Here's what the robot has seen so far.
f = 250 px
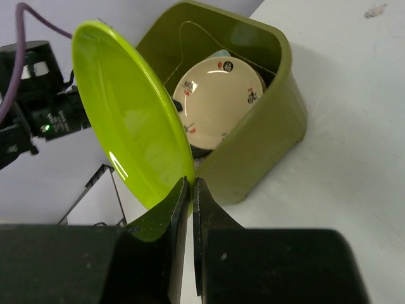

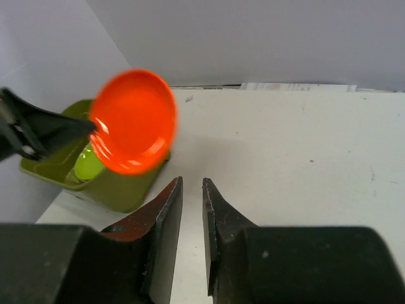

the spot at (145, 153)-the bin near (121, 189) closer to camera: The spot at (145, 153)
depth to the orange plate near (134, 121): 36.1 centimetres
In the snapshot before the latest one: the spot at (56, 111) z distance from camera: 31.0 centimetres
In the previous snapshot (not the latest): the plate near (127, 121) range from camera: 21.8 centimetres
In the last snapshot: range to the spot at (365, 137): 50.3 centimetres
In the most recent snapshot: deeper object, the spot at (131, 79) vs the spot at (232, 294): The spot at (131, 79)
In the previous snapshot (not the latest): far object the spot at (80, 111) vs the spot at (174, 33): The spot at (174, 33)
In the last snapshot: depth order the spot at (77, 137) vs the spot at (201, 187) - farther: The spot at (201, 187)
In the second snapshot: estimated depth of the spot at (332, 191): 46.2 centimetres
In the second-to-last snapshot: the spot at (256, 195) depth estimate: 42.4 centimetres
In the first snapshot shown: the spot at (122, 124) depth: 22.4 centimetres
